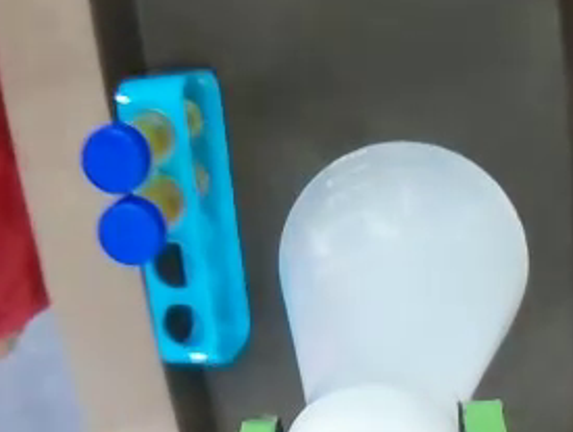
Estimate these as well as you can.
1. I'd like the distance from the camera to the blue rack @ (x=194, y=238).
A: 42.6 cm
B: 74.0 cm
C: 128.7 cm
A
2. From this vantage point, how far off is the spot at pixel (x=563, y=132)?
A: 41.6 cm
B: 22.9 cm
A
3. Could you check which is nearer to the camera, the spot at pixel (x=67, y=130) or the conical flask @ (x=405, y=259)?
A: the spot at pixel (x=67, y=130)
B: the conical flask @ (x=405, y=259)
B
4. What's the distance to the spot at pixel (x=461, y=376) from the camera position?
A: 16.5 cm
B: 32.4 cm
A
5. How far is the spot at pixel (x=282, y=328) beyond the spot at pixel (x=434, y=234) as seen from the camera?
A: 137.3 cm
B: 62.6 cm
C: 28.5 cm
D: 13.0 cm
C
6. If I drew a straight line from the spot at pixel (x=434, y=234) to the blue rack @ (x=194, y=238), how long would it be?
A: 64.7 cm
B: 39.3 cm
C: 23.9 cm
C
